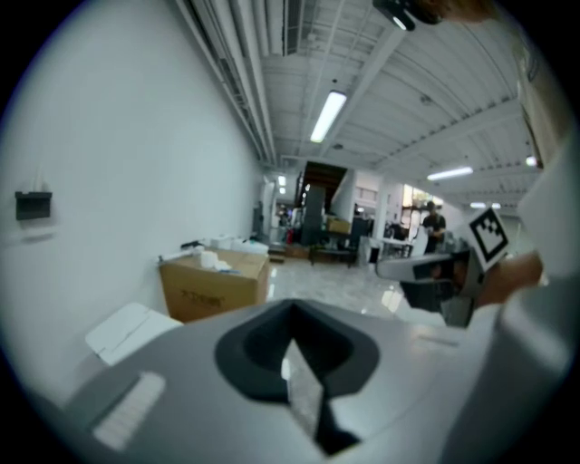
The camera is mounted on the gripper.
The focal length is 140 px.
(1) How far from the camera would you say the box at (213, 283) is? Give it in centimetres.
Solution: around 83.0 centimetres
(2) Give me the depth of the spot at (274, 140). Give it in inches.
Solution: around 114.1 inches
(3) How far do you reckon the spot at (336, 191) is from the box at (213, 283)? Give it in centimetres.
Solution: around 454.8 centimetres
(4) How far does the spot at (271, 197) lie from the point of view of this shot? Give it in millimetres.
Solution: around 4598 millimetres
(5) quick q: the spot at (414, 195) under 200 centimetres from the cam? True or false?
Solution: false
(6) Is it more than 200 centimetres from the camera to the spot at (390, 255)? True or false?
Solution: true
